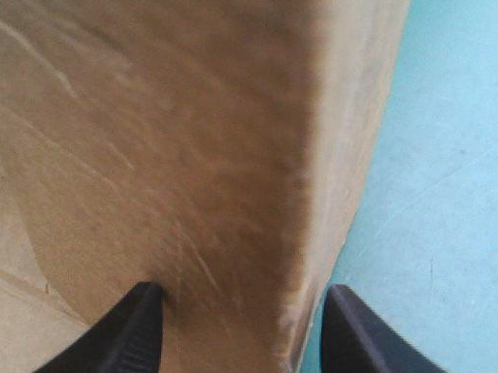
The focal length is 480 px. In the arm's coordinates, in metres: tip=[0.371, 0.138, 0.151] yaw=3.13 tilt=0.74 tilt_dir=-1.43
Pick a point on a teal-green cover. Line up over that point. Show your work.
Teal-green cover: at (471, 175)
Spot straight below the gripper: (242, 317)
Offset right in the picture ≈ 0.089 m
Offset up in the picture ≈ 0.069 m
Picture right, in the arm's axes = (cos(yaw), sin(yaw)) = (cos(3.13), sin(3.13)) = (-1.000, 0.012)
Picture up, in the arm's axes = (-sin(yaw), cos(yaw)) = (-0.012, -1.000)
Move = offset right * picture right + offset up * picture up = 0.089 * (-1.000, 0.012) + 0.069 * (-0.012, -1.000) = (-0.090, -0.068) m
New position = tip + move = (0.371, 0.138) + (-0.090, -0.068) = (0.281, 0.070) m
Length of the move = sqrt((-0.090)^2 + (-0.068)^2) = 0.113 m
Already lined up (within 0.02 m)? 0.113 >= 0.02, so no
